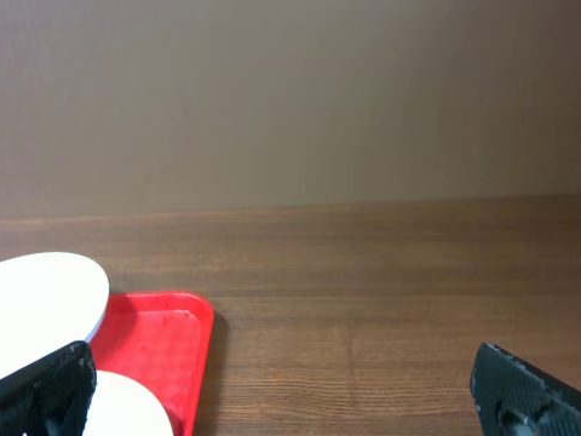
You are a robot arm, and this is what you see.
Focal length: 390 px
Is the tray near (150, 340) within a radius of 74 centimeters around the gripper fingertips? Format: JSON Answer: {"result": true}
